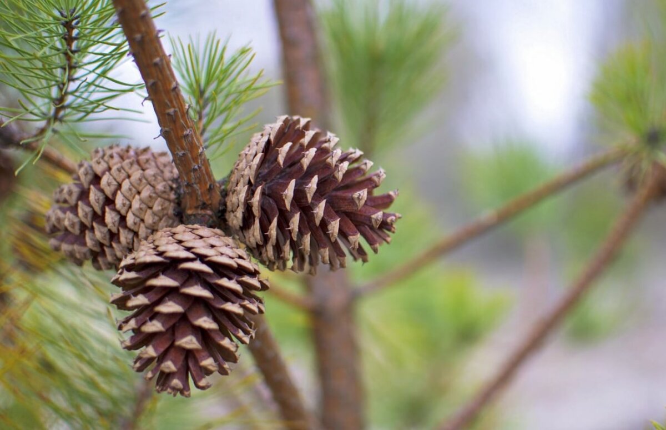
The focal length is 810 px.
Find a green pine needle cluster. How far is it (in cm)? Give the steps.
Position in the image: (217, 88)
Opposite edges: (206, 37), (227, 148)
Span in the image = sqrt((227 - 206)**2 + (148 - 37)**2) = 113 px
Actual span ~ 4.3 cm
Depth = focal length * actual span / span in the image = 810 * 4.3 / 113 = 30.8 cm
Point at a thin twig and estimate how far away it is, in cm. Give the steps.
Position in the image: (493, 220)
Opposite edges: (357, 294), (622, 149)
Span in the image = sqrt((622 - 357)**2 + (294 - 149)**2) = 302 px
Actual span ~ 17.4 cm
Depth = focal length * actual span / span in the image = 810 * 17.4 / 302 = 46.7 cm
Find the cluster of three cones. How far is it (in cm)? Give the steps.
Position in the image: (206, 260)
Opposite edges: (77, 263), (384, 175)
Span in the image = sqrt((384 - 77)**2 + (263 - 175)**2) = 319 px
Actual span ~ 10.9 cm
Depth = focal length * actual span / span in the image = 810 * 10.9 / 319 = 27.7 cm
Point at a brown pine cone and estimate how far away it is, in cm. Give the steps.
Position in the image: (306, 199)
Opposite edges: (233, 169), (393, 232)
Span in the image = sqrt((393 - 233)**2 + (232 - 169)**2) = 172 px
Actual span ~ 5.9 cm
Depth = focal length * actual span / span in the image = 810 * 5.9 / 172 = 27.8 cm
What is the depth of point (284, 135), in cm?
28.8
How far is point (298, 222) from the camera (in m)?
0.272
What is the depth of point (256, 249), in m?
0.282
